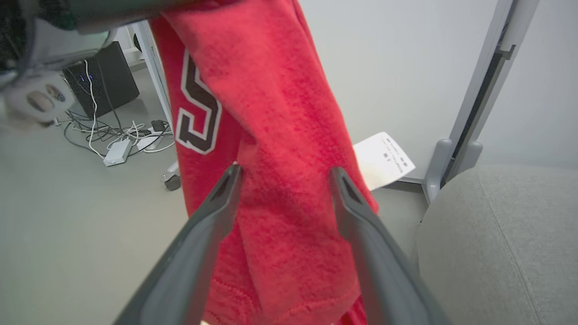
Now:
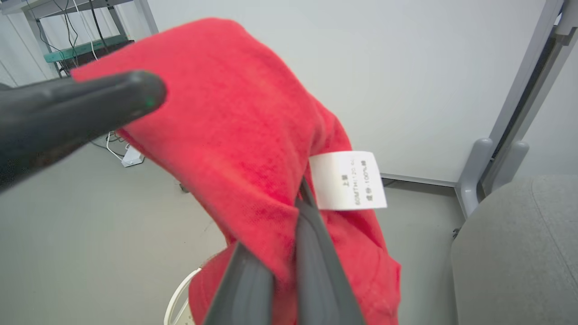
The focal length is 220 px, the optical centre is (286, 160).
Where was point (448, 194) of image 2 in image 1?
[416, 191]
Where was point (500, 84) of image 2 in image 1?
[456, 92]
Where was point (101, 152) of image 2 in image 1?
[82, 151]
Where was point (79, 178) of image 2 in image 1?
[58, 177]
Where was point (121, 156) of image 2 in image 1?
[103, 155]
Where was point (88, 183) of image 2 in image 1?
[67, 182]
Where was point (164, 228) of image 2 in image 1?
[149, 224]
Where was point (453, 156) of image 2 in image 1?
[419, 155]
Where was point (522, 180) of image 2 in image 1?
[471, 169]
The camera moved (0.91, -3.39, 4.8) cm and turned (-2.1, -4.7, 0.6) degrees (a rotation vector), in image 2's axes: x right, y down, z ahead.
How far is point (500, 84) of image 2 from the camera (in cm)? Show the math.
In image 1: (456, 92)
Lens distortion: too large to triangulate
Depth by eye ≈ 46.3 cm
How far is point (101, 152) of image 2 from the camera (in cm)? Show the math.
In image 1: (82, 151)
Lens distortion: too large to triangulate
Depth by eye ≈ 122.1 cm
